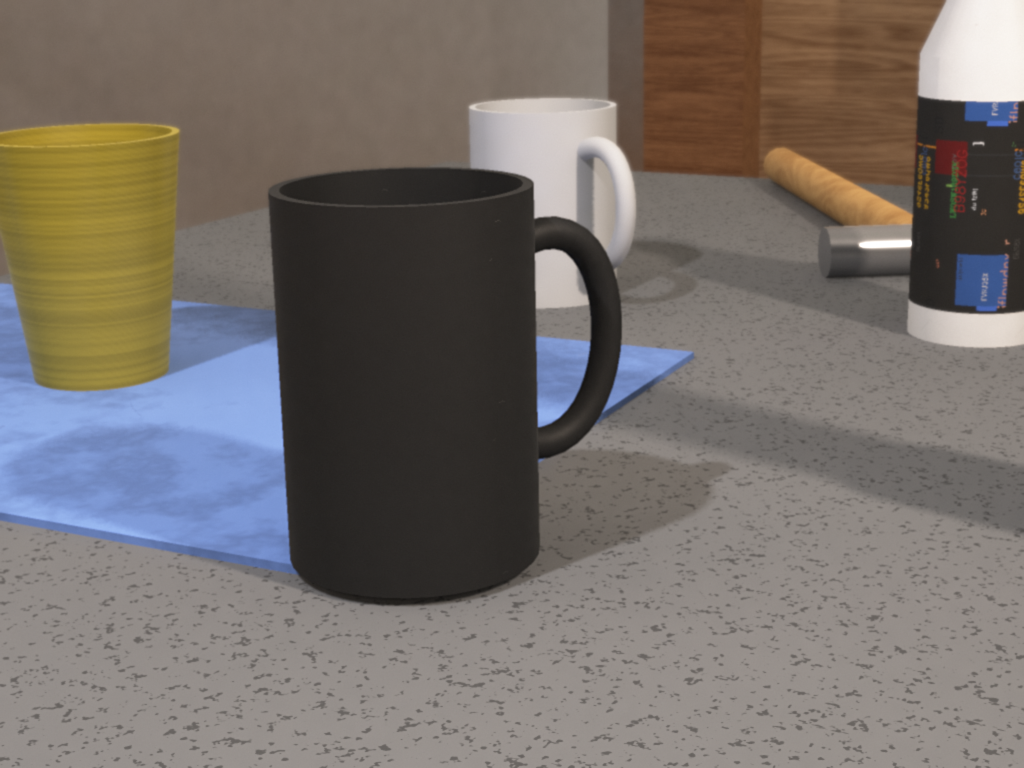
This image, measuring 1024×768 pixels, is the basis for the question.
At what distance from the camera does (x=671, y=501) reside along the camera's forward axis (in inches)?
20.91

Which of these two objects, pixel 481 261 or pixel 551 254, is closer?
pixel 481 261

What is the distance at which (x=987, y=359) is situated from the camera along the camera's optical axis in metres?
0.695

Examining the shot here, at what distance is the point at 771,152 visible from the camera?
1.173m

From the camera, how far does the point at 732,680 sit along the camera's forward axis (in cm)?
40.4

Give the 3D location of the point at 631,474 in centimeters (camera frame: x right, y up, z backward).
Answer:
(4.1, -3.1, -55.8)

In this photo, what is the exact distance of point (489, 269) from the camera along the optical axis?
43.5cm

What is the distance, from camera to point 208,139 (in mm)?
4277

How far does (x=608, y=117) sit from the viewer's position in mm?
799

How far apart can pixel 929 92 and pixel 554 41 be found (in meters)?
4.809

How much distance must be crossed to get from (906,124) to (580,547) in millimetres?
2498

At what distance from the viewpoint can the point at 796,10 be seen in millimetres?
2889

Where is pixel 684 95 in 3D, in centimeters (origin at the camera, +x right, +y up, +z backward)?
(31.1, 52.0, -293.3)

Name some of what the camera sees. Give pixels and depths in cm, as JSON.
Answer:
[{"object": "cup", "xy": [91, 249], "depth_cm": 64.3}]

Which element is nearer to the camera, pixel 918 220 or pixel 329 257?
pixel 329 257

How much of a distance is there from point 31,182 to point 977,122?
15.34 inches

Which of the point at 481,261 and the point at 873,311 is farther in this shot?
the point at 873,311

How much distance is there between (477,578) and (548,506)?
78mm
